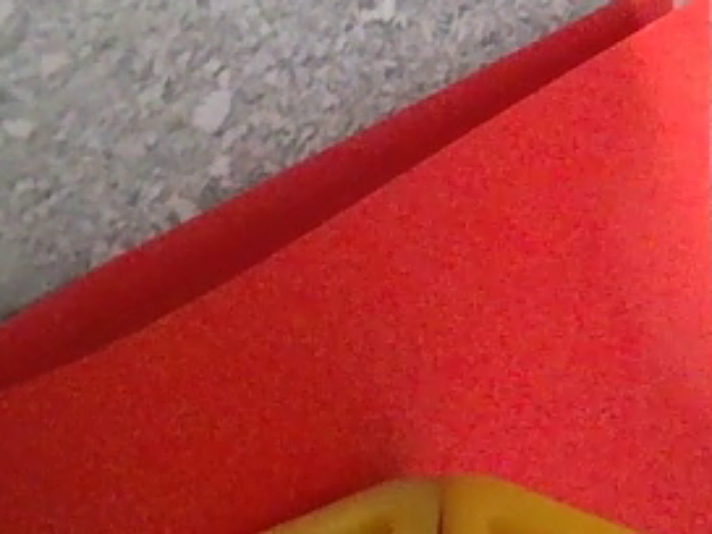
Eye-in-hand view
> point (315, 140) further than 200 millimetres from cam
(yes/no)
No.
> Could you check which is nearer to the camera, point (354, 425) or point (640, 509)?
The nearer one is point (354, 425).
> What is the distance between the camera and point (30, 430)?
Depth: 73 millimetres.
